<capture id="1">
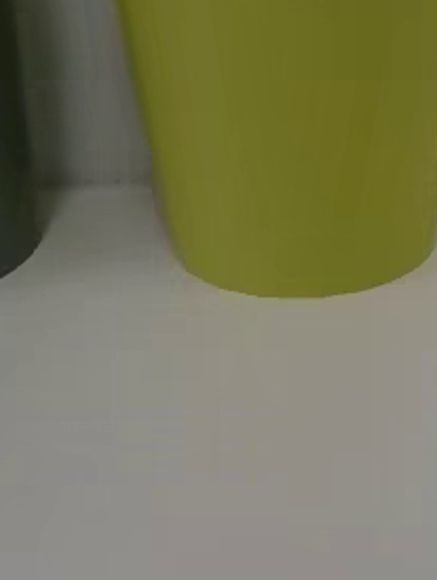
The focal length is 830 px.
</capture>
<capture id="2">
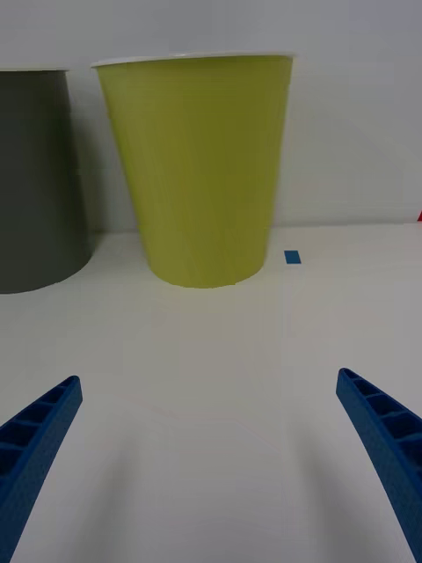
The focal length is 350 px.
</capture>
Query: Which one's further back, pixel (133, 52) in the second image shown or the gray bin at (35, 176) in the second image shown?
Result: Pixel (133, 52) in the second image shown is the farther one.
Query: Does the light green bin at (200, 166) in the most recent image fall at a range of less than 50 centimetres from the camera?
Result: Yep
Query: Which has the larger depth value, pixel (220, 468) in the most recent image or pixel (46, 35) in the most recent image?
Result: pixel (46, 35) in the most recent image
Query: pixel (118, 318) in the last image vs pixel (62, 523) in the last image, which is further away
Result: Pixel (118, 318) in the last image is the more distant one.
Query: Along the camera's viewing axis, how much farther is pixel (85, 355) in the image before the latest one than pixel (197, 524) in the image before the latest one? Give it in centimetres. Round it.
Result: Approximately 11 centimetres.
